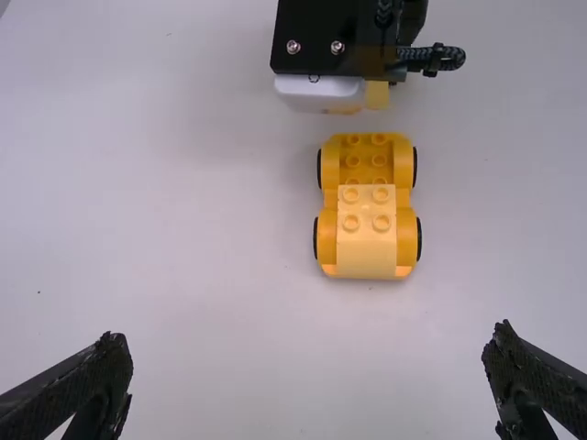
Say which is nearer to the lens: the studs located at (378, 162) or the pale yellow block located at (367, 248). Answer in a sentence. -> The studs located at (378, 162) and the pale yellow block located at (367, 248) differ in depth, and the closer of them is the pale yellow block.
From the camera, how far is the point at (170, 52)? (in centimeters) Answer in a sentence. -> Measured from the camera, the point at (170, 52) is 31.7 cm away.
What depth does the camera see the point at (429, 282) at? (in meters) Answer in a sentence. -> Relative to the camera, the point at (429, 282) sits at a depth of 0.214 m.
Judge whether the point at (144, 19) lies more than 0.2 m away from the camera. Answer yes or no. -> Yes.
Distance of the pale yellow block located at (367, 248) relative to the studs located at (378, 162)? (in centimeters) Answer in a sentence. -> The studs located at (378, 162) and the pale yellow block located at (367, 248) are 6.1 cm apart.
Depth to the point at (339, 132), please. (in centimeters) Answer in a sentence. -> The distance between the lens and the point at (339, 132) is 26.1 cm.
